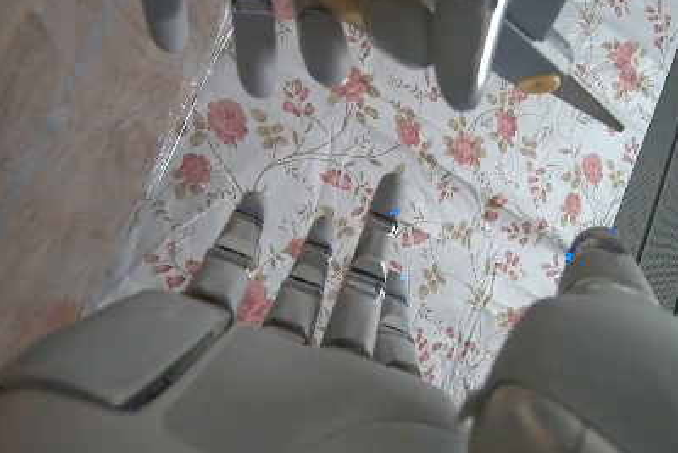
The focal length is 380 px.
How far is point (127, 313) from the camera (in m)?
0.068
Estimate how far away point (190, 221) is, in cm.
59.5
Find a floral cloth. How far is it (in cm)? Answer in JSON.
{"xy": [517, 168], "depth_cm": 76.8}
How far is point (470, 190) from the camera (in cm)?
74.0
